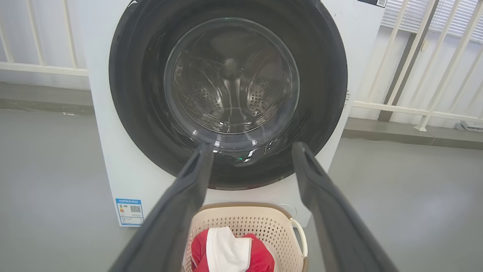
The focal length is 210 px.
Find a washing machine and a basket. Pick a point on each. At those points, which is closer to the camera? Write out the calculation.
Washing machine: pixel (228, 48), depth ≈ 45.6 cm
Basket: pixel (262, 219), depth ≈ 64.4 cm
Comparison: 45.6 < 64.4
Answer: washing machine
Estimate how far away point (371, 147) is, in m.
1.476
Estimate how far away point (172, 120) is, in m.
0.498
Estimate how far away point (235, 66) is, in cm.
48.3
